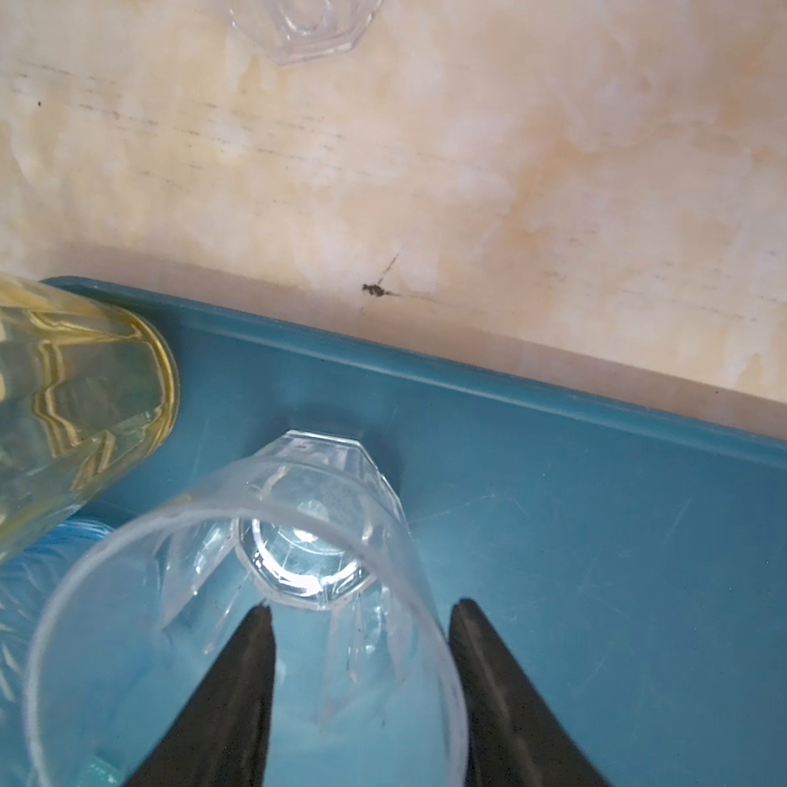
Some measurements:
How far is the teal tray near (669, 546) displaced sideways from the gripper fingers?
Right: 11.4 cm
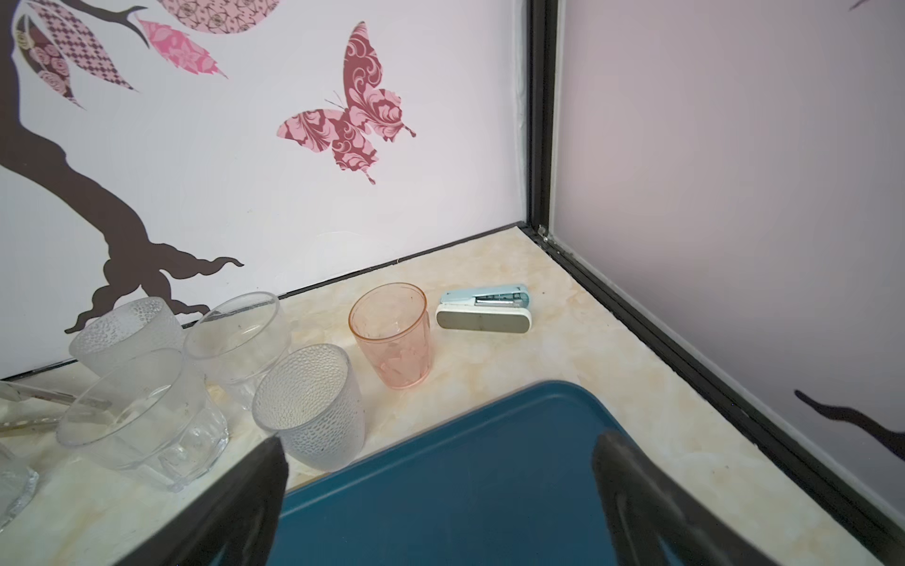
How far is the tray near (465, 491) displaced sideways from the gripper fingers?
Right: 1.7 cm
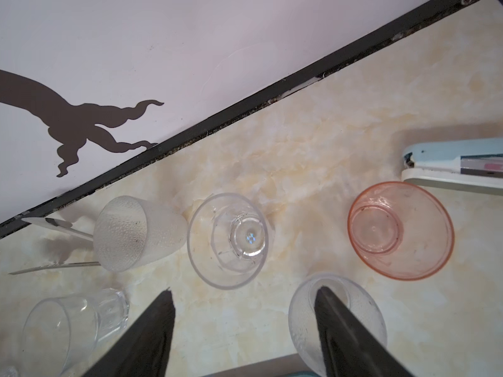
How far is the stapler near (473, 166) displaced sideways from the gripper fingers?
Right: 22.2 cm
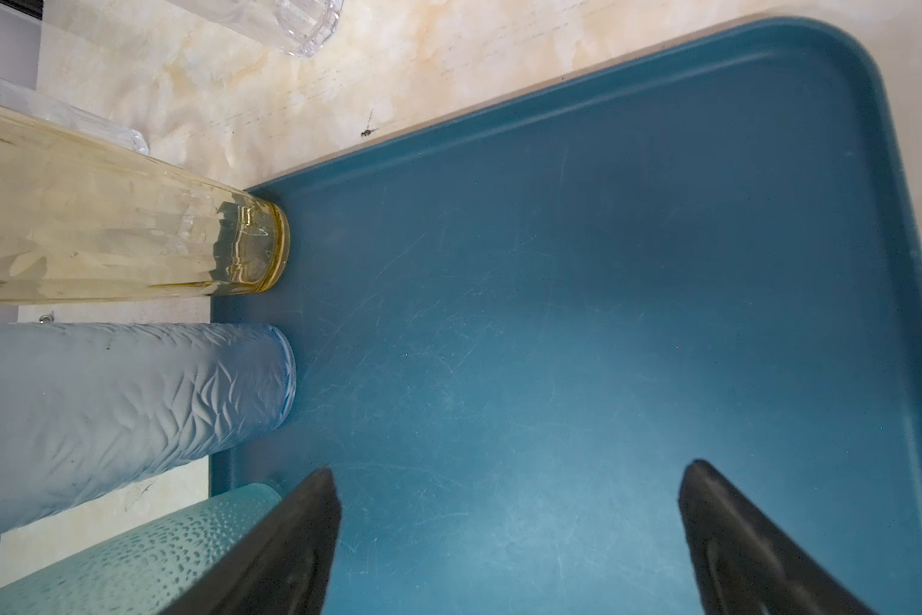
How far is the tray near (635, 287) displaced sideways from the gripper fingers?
Right: 5.4 cm
